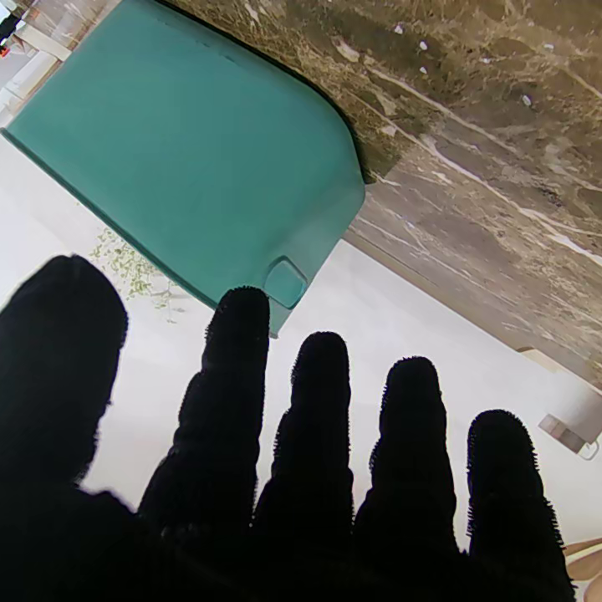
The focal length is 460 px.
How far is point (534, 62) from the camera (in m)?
0.16
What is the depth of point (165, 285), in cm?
71.3
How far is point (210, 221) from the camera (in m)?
0.27
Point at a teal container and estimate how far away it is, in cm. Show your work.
Position in the image: (195, 145)
Endpoints: (130, 243), (275, 67)
Size in pixels = √((275 − 130)² + (243 − 67)²) = 228 px
Physical size ≈ 14.2 cm
Distance from the camera = focal length × physical size / size in pixels = 460 × 14.2 / 228 = 28.6 cm
